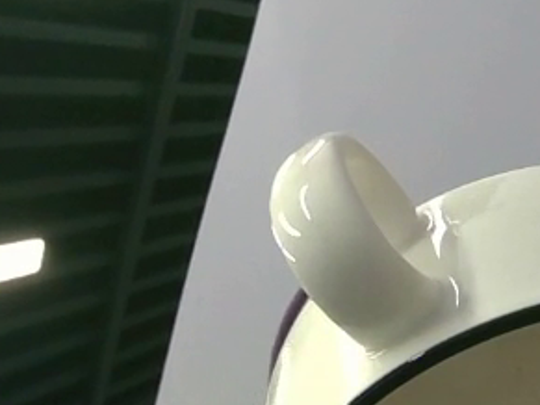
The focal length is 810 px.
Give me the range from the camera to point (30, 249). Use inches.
approx. 81.8 inches
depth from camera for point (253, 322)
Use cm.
approx. 83.8 centimeters
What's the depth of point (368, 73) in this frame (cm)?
approx. 79.8 centimeters
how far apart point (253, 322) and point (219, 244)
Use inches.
approx. 3.5 inches
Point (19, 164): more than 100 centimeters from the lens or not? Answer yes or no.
yes
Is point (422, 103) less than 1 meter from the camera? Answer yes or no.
yes
